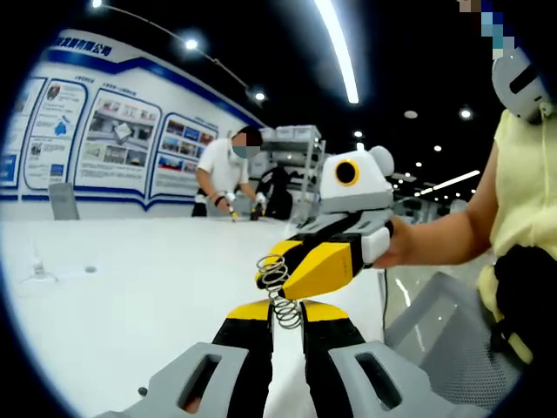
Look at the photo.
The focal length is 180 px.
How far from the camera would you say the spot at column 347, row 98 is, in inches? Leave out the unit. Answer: 102.1
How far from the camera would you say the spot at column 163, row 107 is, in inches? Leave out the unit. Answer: 62.6
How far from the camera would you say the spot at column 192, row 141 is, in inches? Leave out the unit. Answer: 84.4
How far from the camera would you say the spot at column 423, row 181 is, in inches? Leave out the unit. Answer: 175.9
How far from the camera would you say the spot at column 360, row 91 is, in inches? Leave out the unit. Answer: 89.9
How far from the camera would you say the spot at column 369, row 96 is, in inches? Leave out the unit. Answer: 91.3
